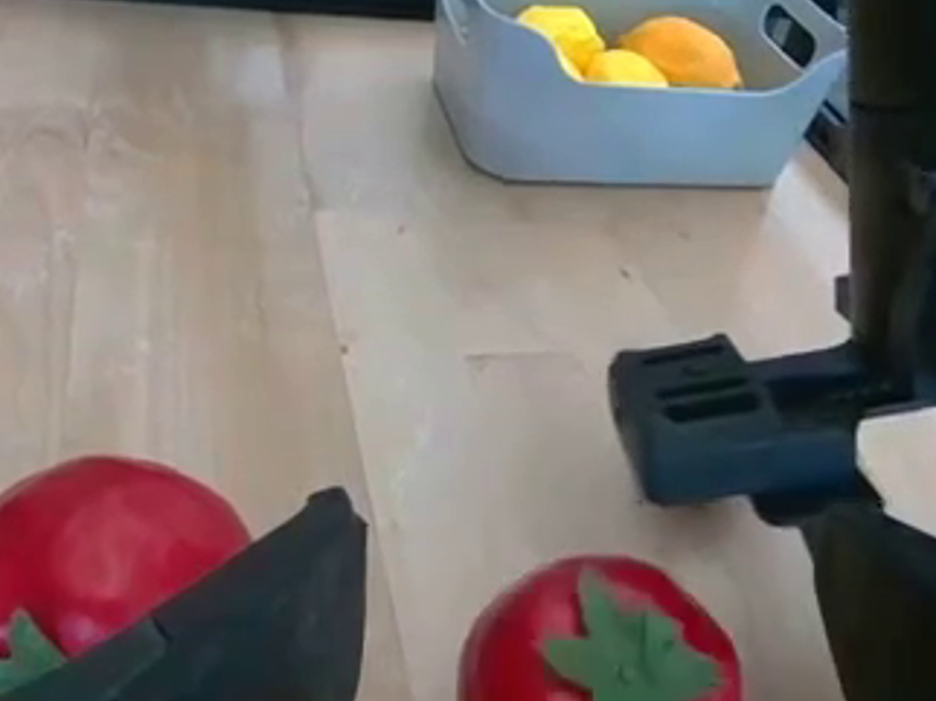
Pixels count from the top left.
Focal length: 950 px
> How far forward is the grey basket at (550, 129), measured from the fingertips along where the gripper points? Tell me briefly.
About 14.1 in along the axis.
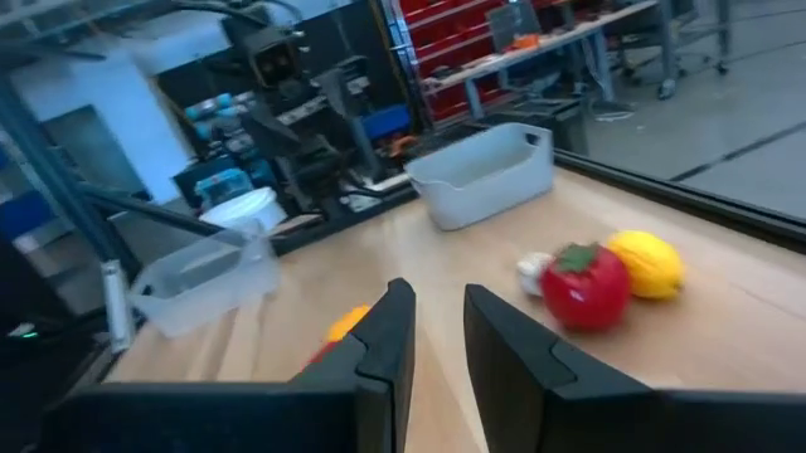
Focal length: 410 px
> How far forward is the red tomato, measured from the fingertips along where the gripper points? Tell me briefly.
About 6.9 in along the axis.
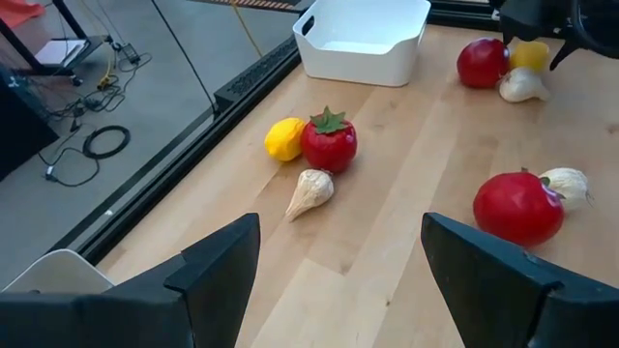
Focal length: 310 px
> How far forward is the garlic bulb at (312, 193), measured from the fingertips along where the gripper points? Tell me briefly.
About 8.5 in along the axis.
